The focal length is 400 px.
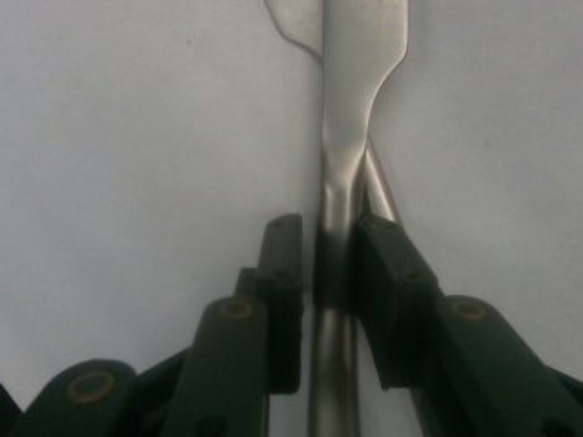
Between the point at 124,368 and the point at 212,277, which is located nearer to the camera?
the point at 124,368

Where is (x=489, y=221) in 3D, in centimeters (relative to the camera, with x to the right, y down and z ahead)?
(5.4, 0.1, 10.8)

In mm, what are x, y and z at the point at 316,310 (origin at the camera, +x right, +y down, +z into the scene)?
(5, 20, 88)

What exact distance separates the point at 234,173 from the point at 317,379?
58 mm

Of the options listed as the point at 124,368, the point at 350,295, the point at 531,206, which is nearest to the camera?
the point at 124,368

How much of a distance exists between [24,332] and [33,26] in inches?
3.53

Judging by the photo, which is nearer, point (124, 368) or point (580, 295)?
point (124, 368)

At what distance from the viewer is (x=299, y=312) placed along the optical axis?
0.233 feet

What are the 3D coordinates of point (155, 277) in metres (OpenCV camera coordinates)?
(-0.039, 0.017, 0.114)

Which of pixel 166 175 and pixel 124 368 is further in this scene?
pixel 166 175

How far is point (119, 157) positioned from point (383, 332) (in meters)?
0.087

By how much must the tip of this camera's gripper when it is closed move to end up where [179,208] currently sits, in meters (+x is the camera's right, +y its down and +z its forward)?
(-0.042, -0.009, 0.001)

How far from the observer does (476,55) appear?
10.7cm

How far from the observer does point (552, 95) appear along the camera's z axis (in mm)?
106

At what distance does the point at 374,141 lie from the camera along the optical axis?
109 mm

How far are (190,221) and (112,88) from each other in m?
0.044

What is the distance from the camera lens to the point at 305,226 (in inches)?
4.29

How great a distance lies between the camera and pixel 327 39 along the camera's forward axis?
8.8 cm

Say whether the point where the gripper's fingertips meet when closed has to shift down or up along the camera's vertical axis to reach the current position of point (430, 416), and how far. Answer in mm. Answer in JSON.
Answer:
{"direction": "down", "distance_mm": 26}

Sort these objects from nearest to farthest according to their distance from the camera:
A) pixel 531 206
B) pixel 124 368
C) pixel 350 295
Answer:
pixel 124 368 → pixel 350 295 → pixel 531 206

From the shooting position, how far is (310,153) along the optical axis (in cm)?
11.0

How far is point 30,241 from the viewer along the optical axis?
0.116 m

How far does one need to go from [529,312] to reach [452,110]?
0.196ft

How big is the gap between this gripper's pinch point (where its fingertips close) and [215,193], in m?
0.034

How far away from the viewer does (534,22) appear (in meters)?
0.106

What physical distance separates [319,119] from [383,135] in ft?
0.060

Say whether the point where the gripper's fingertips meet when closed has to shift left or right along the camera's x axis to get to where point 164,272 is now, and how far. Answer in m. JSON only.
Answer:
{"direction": "left", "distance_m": 0.046}
